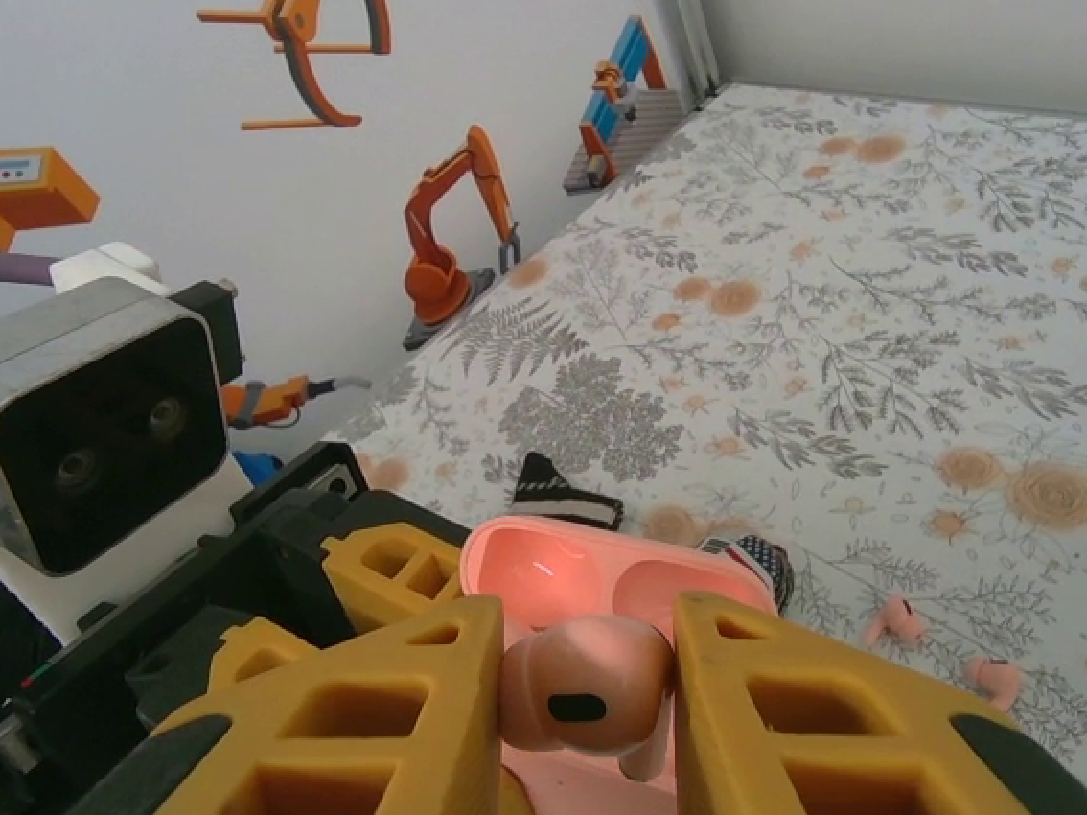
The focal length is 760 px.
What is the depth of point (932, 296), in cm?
51.4
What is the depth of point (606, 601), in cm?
13.4
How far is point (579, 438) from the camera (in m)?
0.55
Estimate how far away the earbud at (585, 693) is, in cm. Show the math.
Real span ≈ 1.5 cm
Edges: (579, 749), (594, 616)
Span in pixels = √((594 − 579)² + (749 − 616)²) = 134 px
Depth = focal length × real span ÷ span in pixels = 760 × 1.5 ÷ 134 = 8.5 cm
